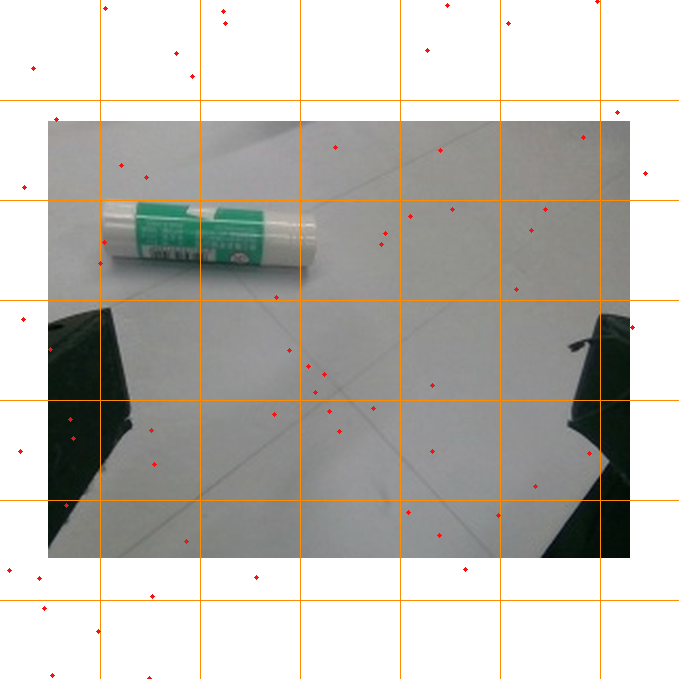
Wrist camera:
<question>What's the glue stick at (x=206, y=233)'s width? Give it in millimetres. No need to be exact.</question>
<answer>For the glue stick at (x=206, y=233), the width is 25 mm.</answer>
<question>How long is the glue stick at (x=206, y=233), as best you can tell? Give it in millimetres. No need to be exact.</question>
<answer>Judging from the image, the glue stick at (x=206, y=233) is about 95 mm long.</answer>
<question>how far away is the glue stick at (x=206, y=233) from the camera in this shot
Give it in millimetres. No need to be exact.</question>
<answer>The glue stick at (x=206, y=233) lies at roughly 204 mm from the camera.</answer>
